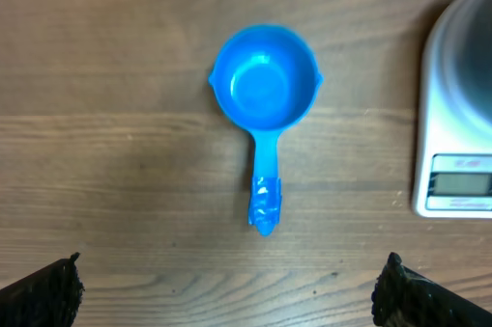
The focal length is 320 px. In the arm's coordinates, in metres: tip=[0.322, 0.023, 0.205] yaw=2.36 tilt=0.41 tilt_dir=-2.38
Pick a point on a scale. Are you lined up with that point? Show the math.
Scale: pixel (478, 167)
Spot straight below the gripper: (230, 190)
Offset right in the image: about 0.231 m
Offset up in the image: about 0.026 m
Image right, in the arm's axes = (cos(yaw), sin(yaw)) = (cos(2.36), sin(2.36)) = (-0.710, 0.704)
Image up, in the arm's axes = (-sin(yaw), cos(yaw)) = (-0.704, -0.710)
Move = offset right * image right + offset up * image up = 0.231 * (-0.710, 0.704) + 0.026 * (-0.704, -0.710) = (-0.182, 0.144) m
Target = tip + move = (0.322, 0.023) + (-0.182, 0.144) = (0.140, 0.167) m
Distance to move = sqrt((-0.182)^2 + 0.144^2) = 0.232 m
Lined up (within 0.02 m)? 0.232 >= 0.02, so no
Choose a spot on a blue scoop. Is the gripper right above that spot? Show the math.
Blue scoop: pixel (266, 78)
Spot straight below the gripper: (230, 190)
Offset right in the image: about 0.032 m
Offset up in the image: about 0.107 m
Image right, in the arm's axes = (cos(yaw), sin(yaw)) = (cos(2.36), sin(2.36)) = (-0.710, 0.704)
Image up, in the arm's axes = (-sin(yaw), cos(yaw)) = (-0.704, -0.710)
Move = offset right * image right + offset up * image up = 0.032 * (-0.710, 0.704) + 0.107 * (-0.704, -0.710) = (-0.098, -0.053) m
Target = tip + move = (0.322, 0.023) + (-0.098, -0.053) = (0.224, -0.030) m
Distance to move = sqrt((-0.098)^2 + (-0.053)^2) = 0.111 m
Lined up (within 0.02 m)? 0.111 >= 0.02, so no
